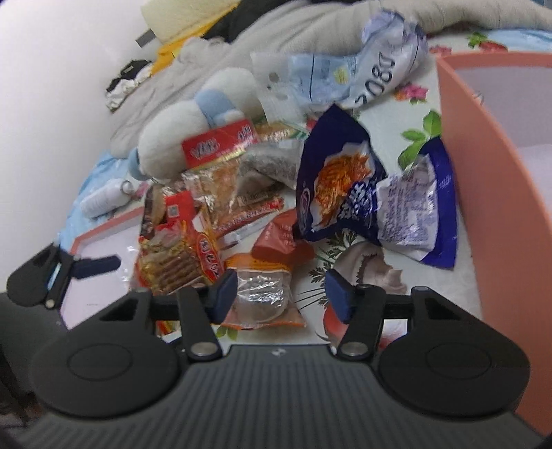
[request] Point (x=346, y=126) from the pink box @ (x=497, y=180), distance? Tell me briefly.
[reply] 114 mm
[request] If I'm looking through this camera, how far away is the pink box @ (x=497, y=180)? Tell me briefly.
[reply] It's 101 mm away.
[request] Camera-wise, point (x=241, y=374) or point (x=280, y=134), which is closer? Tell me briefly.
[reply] Going with point (x=241, y=374).
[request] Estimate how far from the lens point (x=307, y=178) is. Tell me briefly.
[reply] It's roughly 191 mm from the lens.
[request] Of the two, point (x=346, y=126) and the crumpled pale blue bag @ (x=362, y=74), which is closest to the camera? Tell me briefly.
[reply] Point (x=346, y=126), it seems.
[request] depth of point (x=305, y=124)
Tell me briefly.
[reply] I'd estimate 340 mm.
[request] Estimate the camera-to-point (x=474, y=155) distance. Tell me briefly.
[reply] 132 mm from the camera.
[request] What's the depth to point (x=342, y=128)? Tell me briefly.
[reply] Its depth is about 179 mm.
